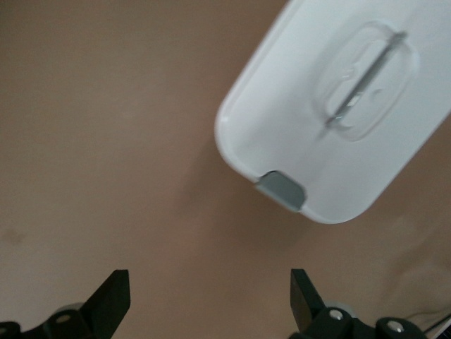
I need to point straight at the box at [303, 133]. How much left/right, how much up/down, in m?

Right by 0.096 metres; up by 0.093 metres.

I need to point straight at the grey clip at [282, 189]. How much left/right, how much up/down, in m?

Right by 0.072 metres; up by 0.030 metres.

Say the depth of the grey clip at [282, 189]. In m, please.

0.313 metres.

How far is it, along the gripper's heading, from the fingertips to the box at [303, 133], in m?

0.156 metres.

